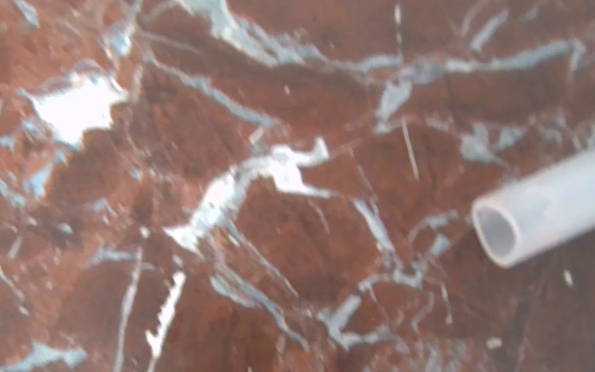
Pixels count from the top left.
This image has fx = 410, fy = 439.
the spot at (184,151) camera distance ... 10.0 centimetres
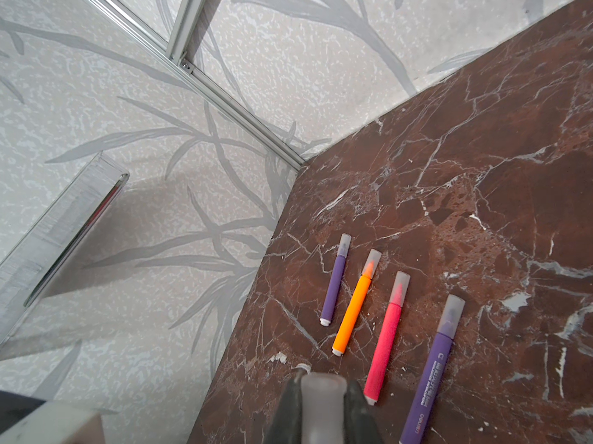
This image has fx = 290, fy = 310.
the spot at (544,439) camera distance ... 17.4 centimetres
